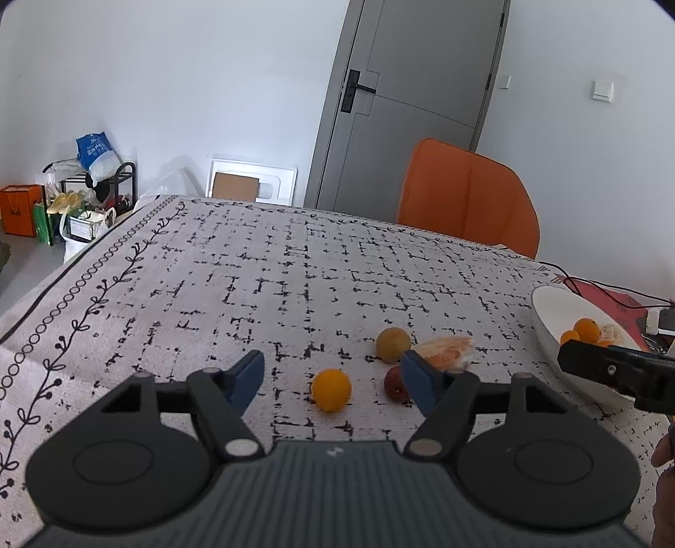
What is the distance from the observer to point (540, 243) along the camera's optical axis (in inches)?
41.97

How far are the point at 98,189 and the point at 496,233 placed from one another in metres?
1.858

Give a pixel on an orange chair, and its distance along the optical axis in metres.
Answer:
(468, 197), 0.771 metres

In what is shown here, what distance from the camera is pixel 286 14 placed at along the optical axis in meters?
1.122

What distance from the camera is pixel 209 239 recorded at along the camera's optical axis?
32.6 cm

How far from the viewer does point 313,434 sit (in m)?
0.161

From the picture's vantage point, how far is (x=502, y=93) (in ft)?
4.225

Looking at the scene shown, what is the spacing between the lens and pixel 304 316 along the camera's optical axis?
242 mm

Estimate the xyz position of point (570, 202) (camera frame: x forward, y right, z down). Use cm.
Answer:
(90.4, 88.3, -29.7)

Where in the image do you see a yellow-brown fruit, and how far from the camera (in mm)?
(393, 345), 217 mm

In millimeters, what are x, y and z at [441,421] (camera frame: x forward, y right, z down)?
(69, 26, 34)

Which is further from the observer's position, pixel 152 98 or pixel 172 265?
pixel 152 98

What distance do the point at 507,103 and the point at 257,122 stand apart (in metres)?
1.310

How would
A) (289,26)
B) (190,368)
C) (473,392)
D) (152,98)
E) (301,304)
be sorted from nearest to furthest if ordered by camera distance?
(473,392) < (190,368) < (301,304) < (289,26) < (152,98)

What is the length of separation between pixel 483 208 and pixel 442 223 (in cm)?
16.3

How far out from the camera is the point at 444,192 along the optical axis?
0.715 m

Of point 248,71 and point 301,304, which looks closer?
point 301,304

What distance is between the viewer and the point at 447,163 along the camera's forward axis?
71.2 cm

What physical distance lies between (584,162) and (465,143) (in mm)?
831

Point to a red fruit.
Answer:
[394, 382]
